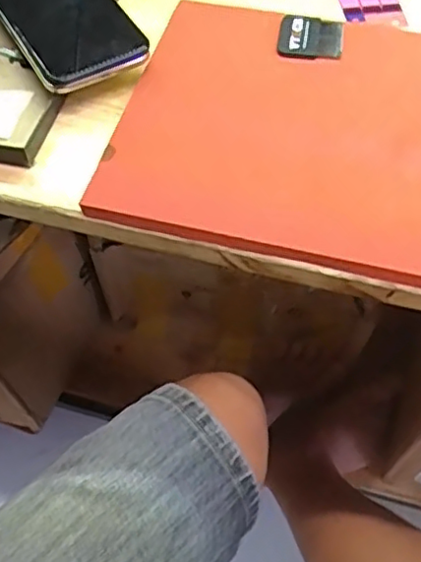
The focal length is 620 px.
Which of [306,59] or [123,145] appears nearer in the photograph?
[123,145]

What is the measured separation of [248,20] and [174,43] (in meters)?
0.05

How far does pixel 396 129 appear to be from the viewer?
0.36 m

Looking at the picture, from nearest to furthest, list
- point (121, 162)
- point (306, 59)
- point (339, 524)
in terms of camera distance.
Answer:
point (121, 162) < point (306, 59) < point (339, 524)

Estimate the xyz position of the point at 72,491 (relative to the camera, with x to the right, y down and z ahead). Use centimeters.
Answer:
(-8.2, 12.5, 36.5)

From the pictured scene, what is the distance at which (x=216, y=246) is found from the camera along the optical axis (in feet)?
1.09

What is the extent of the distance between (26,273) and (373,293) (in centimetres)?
49.5

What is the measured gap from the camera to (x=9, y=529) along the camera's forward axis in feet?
1.19

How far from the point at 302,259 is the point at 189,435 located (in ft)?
0.43

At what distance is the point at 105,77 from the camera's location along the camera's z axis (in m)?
0.38

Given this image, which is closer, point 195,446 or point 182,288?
point 195,446

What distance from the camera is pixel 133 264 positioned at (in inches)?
31.78

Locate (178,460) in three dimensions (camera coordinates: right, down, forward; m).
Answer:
(-0.019, 0.107, 0.368)

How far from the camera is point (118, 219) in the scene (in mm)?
339

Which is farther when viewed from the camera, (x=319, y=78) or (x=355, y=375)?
(x=355, y=375)

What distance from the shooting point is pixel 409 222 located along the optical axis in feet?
1.11

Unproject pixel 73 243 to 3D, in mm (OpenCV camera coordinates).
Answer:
(-170, -46, 763)

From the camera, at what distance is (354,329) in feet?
2.56

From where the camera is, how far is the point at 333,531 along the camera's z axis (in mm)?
560

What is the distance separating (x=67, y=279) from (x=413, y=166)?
53.4 cm

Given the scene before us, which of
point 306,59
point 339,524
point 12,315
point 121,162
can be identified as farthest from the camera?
point 12,315

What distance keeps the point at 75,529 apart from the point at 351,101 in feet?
0.97

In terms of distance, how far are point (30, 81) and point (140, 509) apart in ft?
0.89
